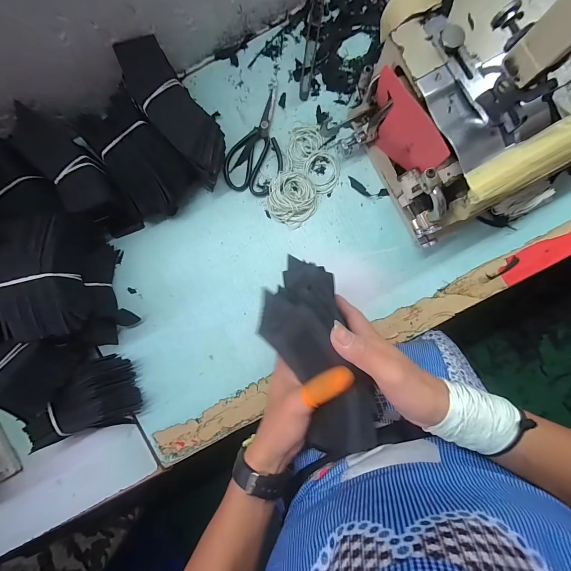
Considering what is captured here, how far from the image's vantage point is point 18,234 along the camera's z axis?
373mm

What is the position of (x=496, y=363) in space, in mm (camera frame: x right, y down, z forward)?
(884, 326, 1229)

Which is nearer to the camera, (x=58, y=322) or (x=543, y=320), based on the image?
(x=58, y=322)

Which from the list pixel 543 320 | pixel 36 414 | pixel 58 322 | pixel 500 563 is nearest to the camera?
pixel 500 563

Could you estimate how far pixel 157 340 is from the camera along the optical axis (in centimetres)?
47.1

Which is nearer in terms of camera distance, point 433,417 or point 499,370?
point 433,417

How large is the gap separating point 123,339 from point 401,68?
1.741 feet

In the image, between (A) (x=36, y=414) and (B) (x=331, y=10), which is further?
(B) (x=331, y=10)

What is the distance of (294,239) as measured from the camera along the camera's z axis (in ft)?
1.537

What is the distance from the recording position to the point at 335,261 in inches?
18.35

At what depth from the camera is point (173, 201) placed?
1.369 ft

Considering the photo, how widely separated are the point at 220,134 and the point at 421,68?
0.834 ft

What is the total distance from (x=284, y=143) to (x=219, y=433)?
1.566 ft

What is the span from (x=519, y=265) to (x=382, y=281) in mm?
216

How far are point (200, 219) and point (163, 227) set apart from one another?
6.2 cm

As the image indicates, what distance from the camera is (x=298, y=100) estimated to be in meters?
0.464

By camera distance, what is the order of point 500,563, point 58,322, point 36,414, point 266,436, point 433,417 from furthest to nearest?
1. point 36,414
2. point 58,322
3. point 266,436
4. point 433,417
5. point 500,563

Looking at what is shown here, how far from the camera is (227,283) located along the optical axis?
0.470 metres

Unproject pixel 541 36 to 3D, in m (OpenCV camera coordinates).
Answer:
(0.203, -0.197, 0.232)

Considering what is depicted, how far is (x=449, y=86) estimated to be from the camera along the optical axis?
0.320 meters

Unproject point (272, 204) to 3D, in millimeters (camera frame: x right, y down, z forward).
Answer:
(-21, -127, 460)

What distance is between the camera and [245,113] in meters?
0.465

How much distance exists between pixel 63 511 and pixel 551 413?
1.704m
